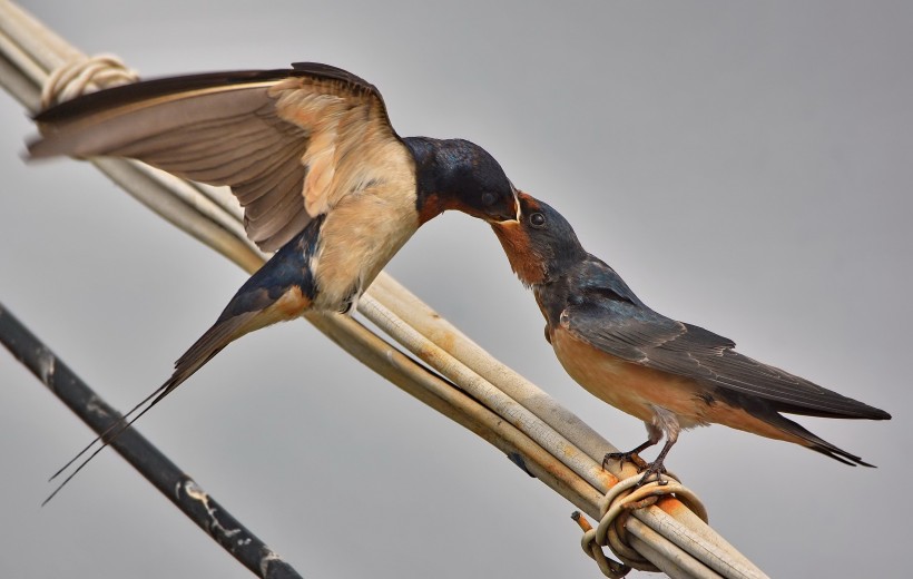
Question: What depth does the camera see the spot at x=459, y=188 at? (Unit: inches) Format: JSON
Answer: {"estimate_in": 27.9}

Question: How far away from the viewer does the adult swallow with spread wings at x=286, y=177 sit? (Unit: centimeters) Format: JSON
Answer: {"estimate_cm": 69.1}

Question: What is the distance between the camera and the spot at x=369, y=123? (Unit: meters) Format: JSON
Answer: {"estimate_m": 0.677}

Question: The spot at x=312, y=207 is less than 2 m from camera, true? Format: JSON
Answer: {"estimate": true}

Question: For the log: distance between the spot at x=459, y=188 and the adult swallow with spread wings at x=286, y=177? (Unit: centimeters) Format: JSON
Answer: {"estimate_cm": 6.0}

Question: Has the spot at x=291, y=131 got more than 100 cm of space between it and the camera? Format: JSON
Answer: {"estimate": false}

